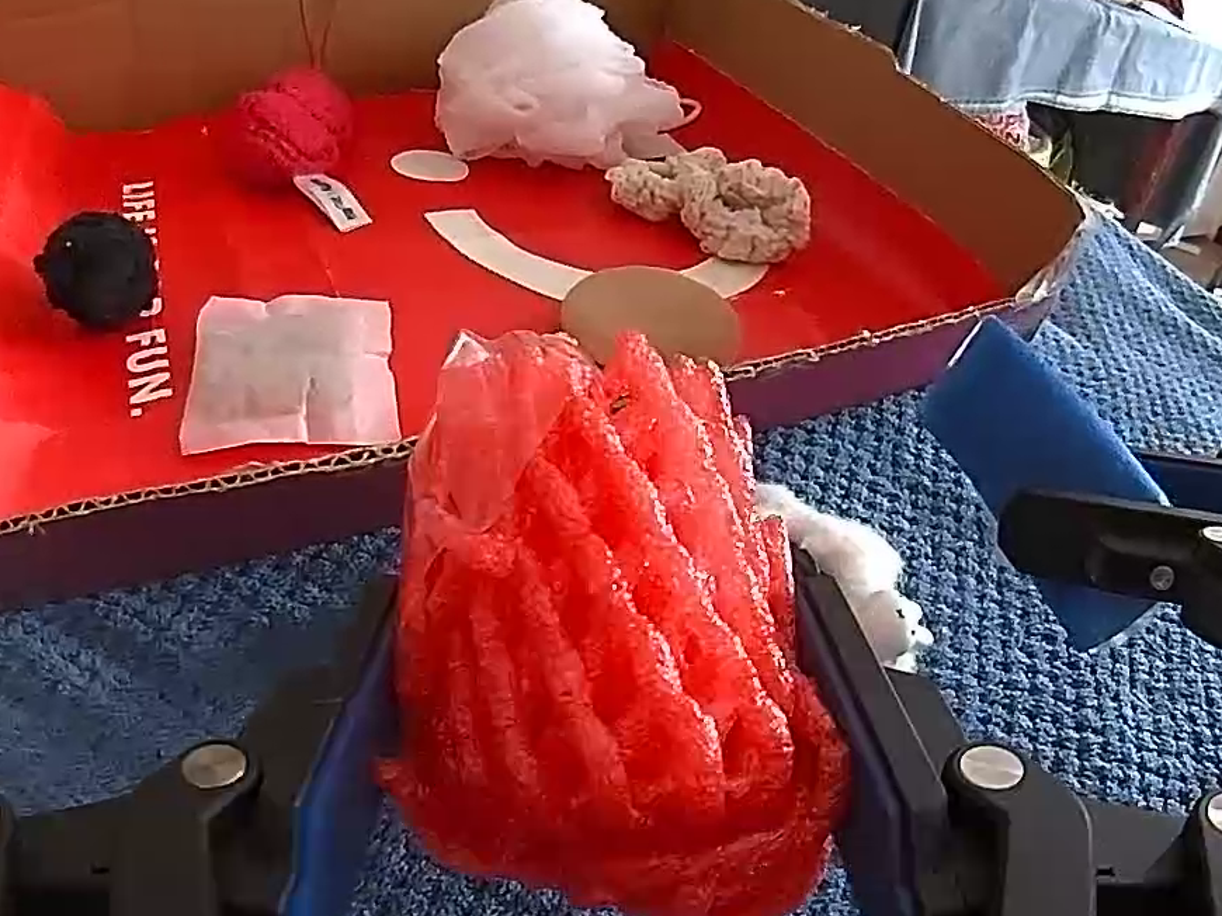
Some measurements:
**Could you tell me how far apart the beige scrunchie near (747, 212) and the red yarn ball near (288, 129) really are, in m?**
0.171 m

**Give me a length estimate for the beige scrunchie. Give it in m.**
0.078 m

**Not the length, the width: how wide is the beige scrunchie, in m?**
0.035 m

